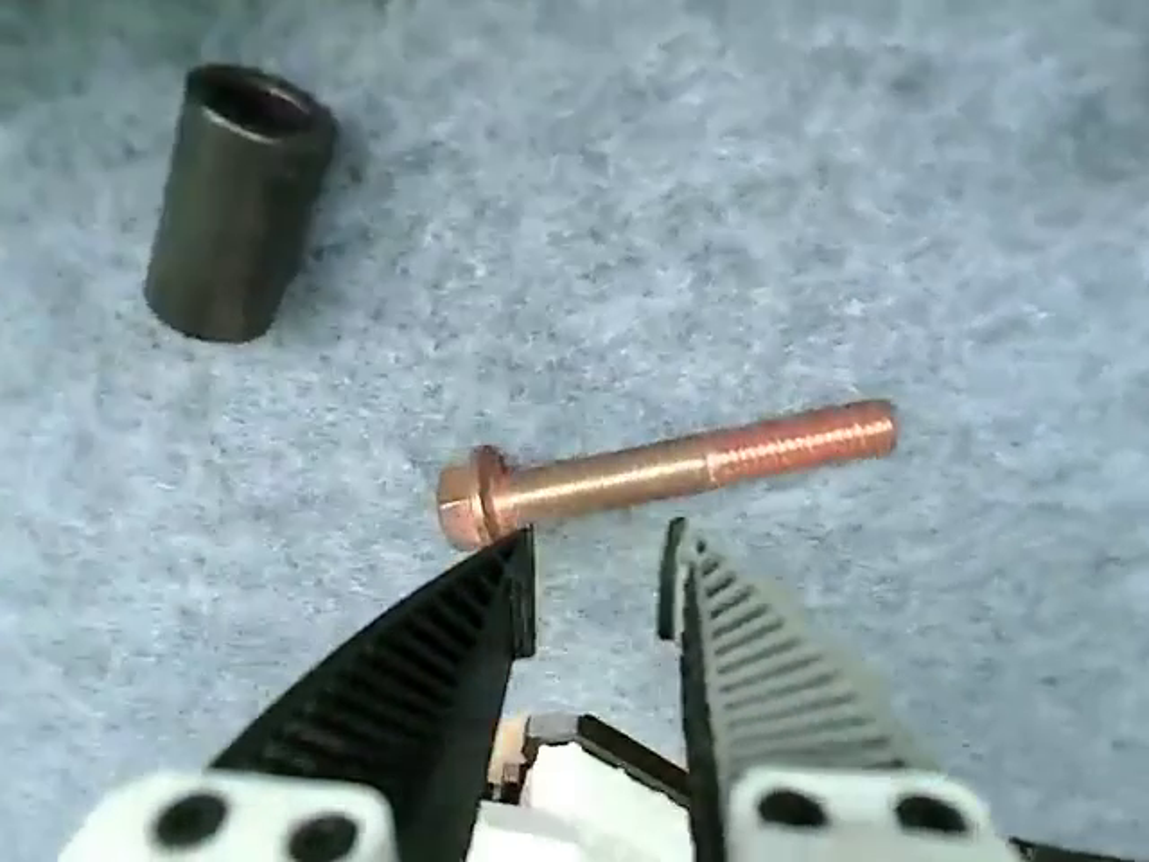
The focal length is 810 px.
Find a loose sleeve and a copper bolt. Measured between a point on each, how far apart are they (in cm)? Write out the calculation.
Loose sleeve: at (239, 202), depth: about 10.5 cm
Copper bolt: at (665, 471), depth: about 13.7 cm
Gap across the image: about 6.9 cm
Depth gap = 13.7 - 10.5 = 3.2 cm
Straight-line distance = sqrt(gap across the image^2 + depth gap^2) = sqrt(6.9^2 + 3.2^2) = 7.6 cm
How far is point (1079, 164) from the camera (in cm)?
10.1
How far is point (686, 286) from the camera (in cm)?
11.8
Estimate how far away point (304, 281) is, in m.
0.124
